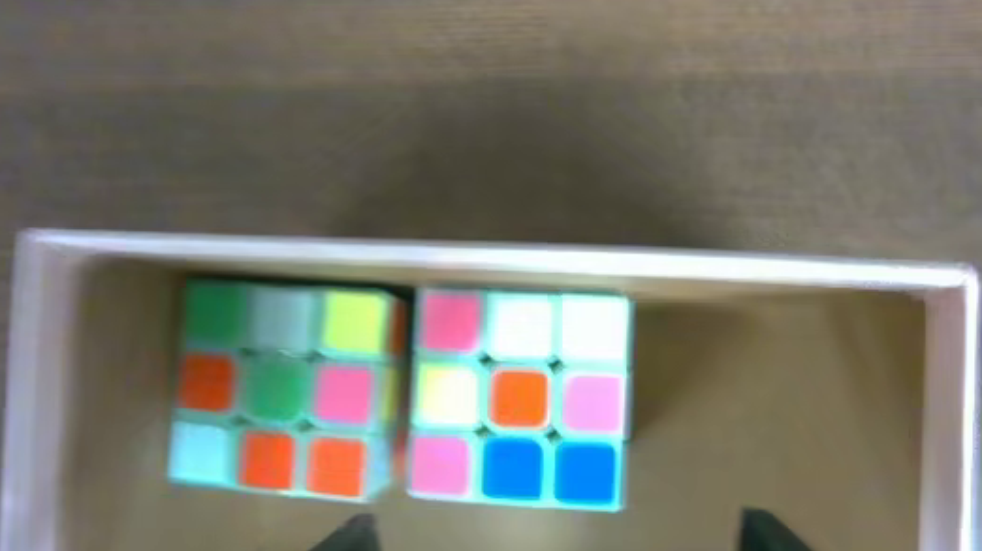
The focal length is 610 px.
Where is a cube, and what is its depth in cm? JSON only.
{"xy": [294, 346], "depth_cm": 16.5}
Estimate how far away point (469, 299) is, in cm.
16.3
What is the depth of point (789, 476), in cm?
21.5
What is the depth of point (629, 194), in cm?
22.2
